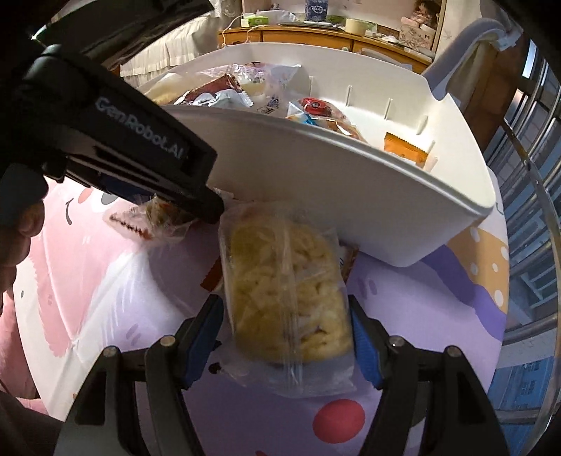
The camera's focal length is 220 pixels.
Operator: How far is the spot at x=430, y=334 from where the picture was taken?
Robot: 11.6 cm
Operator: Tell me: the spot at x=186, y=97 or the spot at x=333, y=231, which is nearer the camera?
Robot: the spot at x=333, y=231
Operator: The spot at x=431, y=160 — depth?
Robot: 17.1 cm
